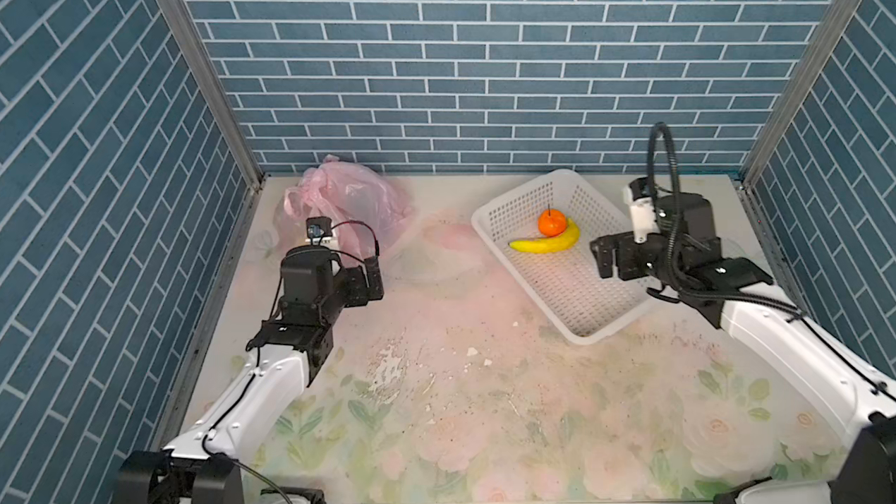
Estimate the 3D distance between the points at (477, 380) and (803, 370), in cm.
54.2
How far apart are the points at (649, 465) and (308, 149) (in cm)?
96.7
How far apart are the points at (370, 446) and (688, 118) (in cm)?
93.3
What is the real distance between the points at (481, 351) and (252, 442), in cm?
50.2
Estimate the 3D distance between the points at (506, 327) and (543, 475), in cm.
26.6
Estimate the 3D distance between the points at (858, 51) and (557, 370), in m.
0.789
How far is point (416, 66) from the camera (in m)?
1.054
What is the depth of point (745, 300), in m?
0.552
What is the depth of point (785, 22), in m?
0.985
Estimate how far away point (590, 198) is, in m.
1.082
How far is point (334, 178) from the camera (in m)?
1.041
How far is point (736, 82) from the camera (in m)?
1.088
